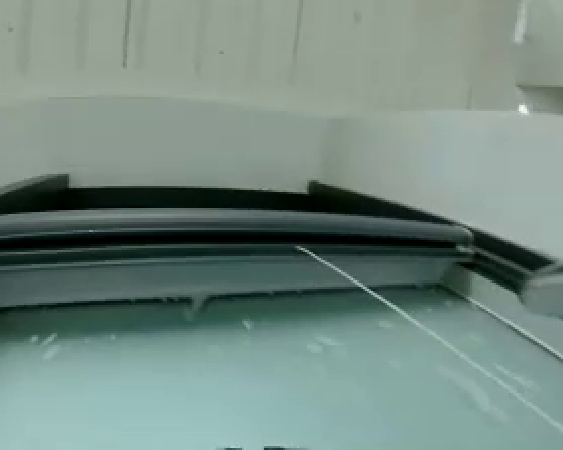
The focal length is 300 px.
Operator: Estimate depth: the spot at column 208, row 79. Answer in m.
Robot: About 1.297 meters.
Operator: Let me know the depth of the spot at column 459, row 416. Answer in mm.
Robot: About 216 millimeters.
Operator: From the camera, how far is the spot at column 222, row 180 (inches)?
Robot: About 43.3 inches.
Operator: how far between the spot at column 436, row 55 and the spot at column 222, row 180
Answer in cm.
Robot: About 154.9 centimeters.
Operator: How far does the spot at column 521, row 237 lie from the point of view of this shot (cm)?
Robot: About 52.2 centimeters.
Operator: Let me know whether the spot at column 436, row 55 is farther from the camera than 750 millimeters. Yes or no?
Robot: Yes.
